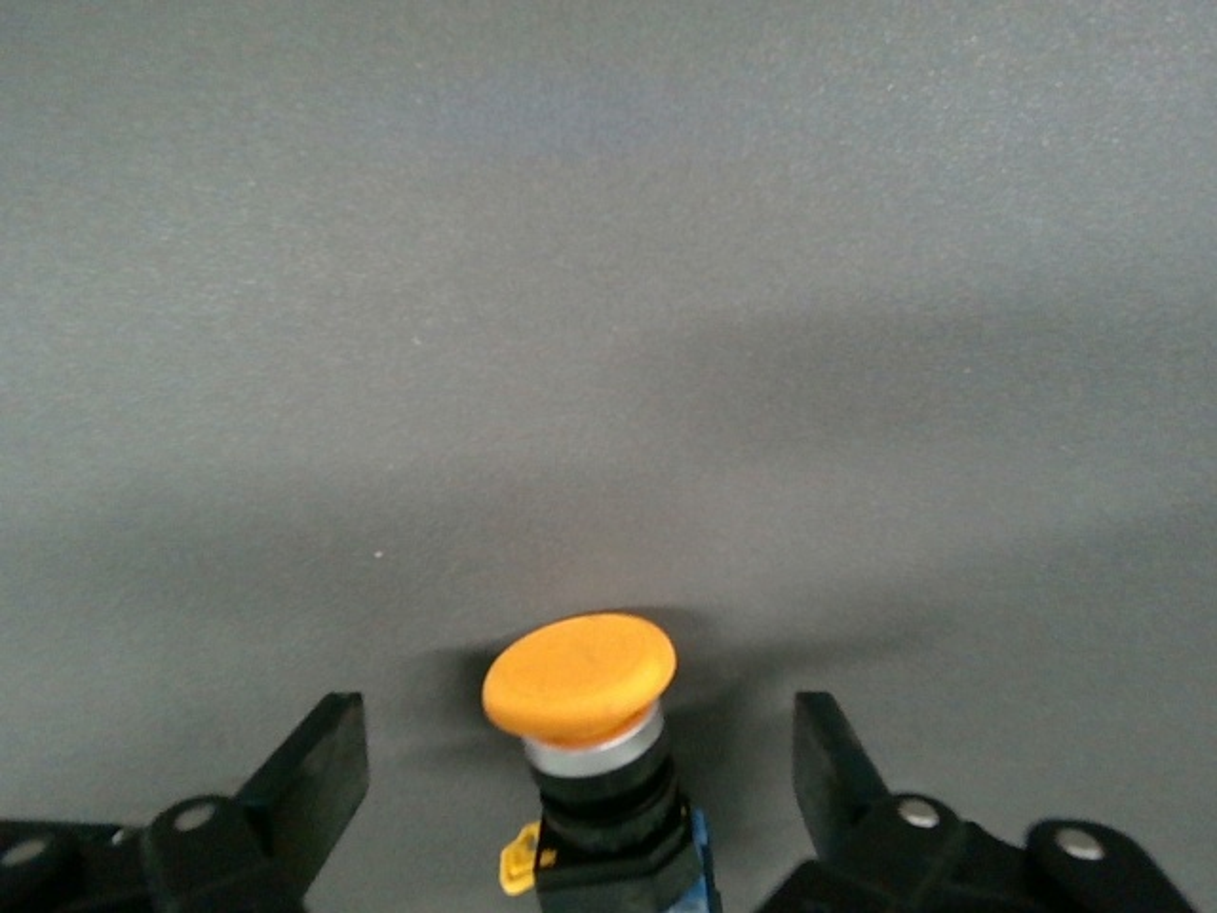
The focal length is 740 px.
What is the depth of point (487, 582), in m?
0.16
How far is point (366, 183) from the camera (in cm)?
14.8
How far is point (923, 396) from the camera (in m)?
0.15
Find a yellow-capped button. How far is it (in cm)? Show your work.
Position in the image: (579, 733)
Endpoints: (483, 710), (675, 655)
Size in pixels = √((675 − 483)² + (710 − 655)²) = 200 px
Physical size ≈ 4.0 cm
Depth = focal length × physical size ÷ size in pixels = 740 × 4.0 ÷ 200 = 14.8 cm
